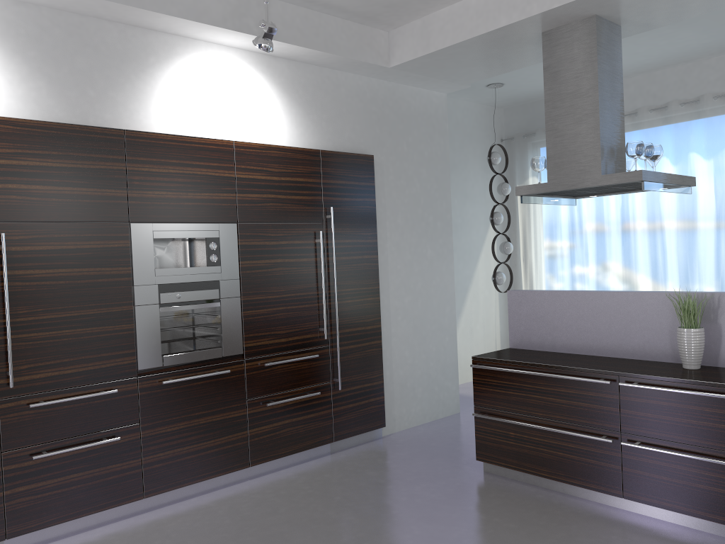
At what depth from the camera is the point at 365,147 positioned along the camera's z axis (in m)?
5.53

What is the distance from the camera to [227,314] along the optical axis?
4.52 m

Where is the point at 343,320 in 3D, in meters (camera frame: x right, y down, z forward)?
(-0.16, 0.41, 5.24)

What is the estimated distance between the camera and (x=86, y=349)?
3.86 metres

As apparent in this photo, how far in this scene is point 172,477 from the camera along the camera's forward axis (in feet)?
13.8

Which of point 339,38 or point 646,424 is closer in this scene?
point 646,424

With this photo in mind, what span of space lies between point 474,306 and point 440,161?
238 cm

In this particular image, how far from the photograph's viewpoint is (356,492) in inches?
169

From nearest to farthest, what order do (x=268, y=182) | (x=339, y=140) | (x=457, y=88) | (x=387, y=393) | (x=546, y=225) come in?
(x=268, y=182) → (x=339, y=140) → (x=387, y=393) → (x=457, y=88) → (x=546, y=225)

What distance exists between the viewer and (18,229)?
3614 mm

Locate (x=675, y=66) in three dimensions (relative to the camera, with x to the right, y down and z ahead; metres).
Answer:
(3.36, -2.20, 6.74)

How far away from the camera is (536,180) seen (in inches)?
315

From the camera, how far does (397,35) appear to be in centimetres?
523

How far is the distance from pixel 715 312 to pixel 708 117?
3511 millimetres

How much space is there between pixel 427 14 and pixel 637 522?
388cm

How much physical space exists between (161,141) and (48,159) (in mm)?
729

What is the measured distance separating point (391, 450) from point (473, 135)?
14.3 feet

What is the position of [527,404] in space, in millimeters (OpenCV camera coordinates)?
(1115, 895, 4234)

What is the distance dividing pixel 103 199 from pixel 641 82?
5.89 metres

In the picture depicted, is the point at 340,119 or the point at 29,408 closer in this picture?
the point at 29,408

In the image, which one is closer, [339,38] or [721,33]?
[339,38]

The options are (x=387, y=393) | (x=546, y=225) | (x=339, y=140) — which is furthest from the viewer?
(x=546, y=225)

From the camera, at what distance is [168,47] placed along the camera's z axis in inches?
170
